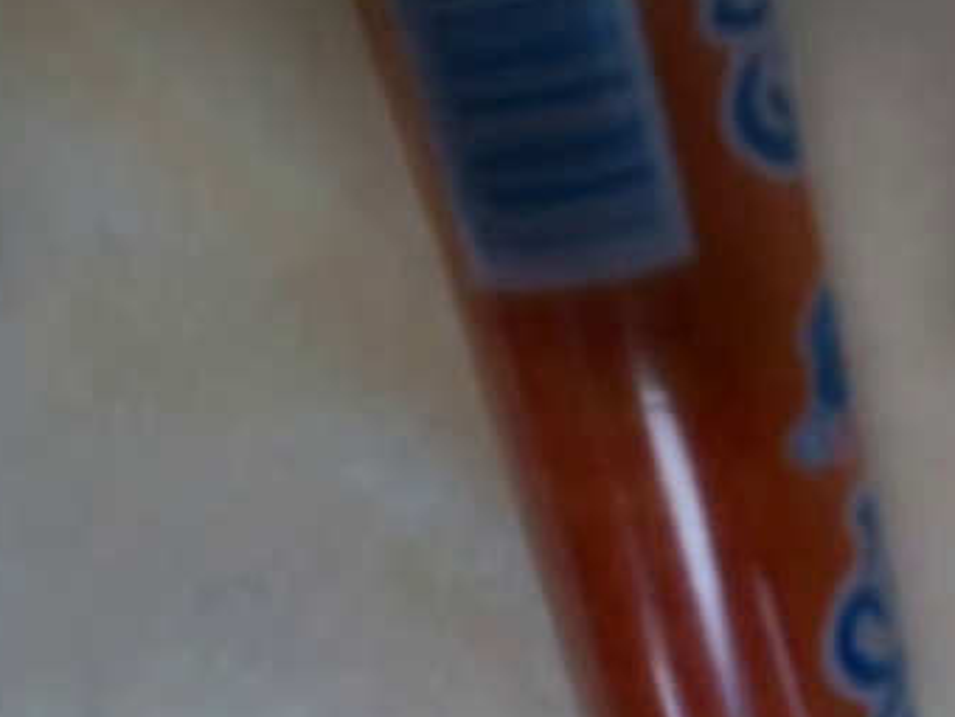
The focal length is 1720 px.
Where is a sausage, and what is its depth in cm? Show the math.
Position in the image: (622, 336)
Edges: (460, 311), (812, 223)
Apparent size = √((812 - 460)² + (311 - 223)²) = 363 px
Real size ≈ 2.7 cm
Depth = focal length × real size / apparent size = 1720 × 2.7 / 363 = 12.8 cm
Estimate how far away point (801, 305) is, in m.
0.12
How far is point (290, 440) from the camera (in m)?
0.15
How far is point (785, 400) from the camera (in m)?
0.12
